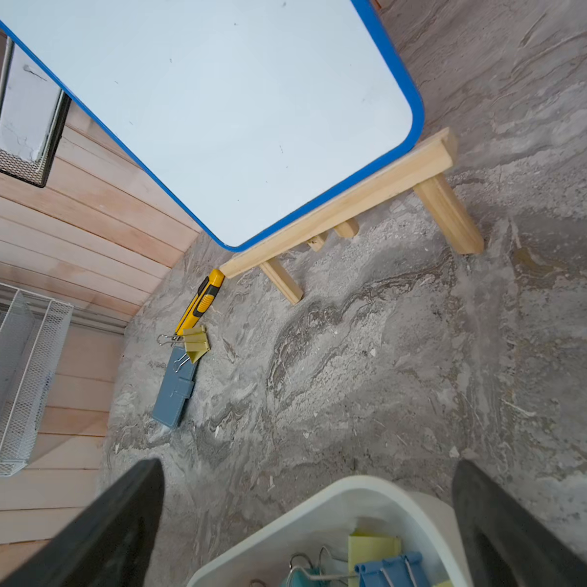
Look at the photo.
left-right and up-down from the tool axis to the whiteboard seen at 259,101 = 1 in left / 4 in up
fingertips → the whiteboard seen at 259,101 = 8 in
